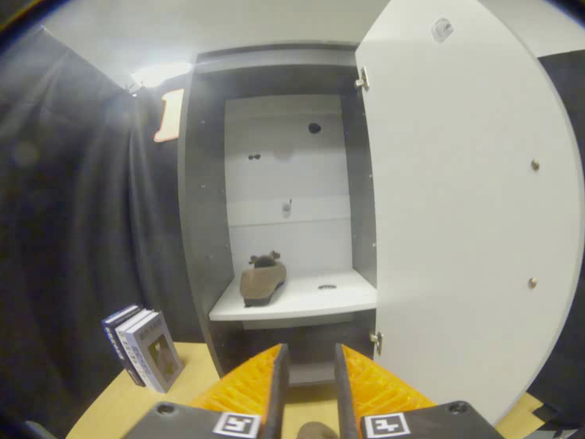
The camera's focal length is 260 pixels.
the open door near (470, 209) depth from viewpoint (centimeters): 20.7
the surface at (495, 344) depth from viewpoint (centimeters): 15.2
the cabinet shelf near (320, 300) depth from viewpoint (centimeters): 48.9
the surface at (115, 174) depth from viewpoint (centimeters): 89.8
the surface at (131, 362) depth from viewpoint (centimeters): 49.0
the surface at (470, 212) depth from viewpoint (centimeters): 20.7
